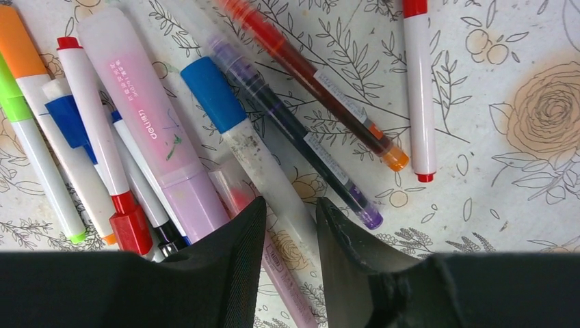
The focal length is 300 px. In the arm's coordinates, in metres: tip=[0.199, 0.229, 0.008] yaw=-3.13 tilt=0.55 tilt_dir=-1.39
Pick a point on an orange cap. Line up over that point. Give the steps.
Orange cap: pixel (18, 51)
Going straight down, the gripper lands at: (291, 203)
Offset right in the image ≈ -0.123 m
Offset up in the image ≈ 0.073 m
Image right, in the arm's axes = (cos(yaw), sin(yaw)) = (cos(-3.13), sin(-3.13)) = (-1.000, -0.012)
Image up, in the arm's axes = (-sin(yaw), cos(yaw)) = (0.012, -1.000)
Move = offset right × image right + offset up × image up = -0.123 × (-1.000, -0.012) + 0.073 × (0.012, -1.000) = (0.124, -0.072) m
New position = tip + move = (0.199, 0.229) + (0.124, -0.072) = (0.323, 0.157) m
Length of the move = √(0.124² + (-0.072)²) = 0.143 m
Lined up to begin with (within 0.02 m)? 0.143 ≥ 0.02, so no
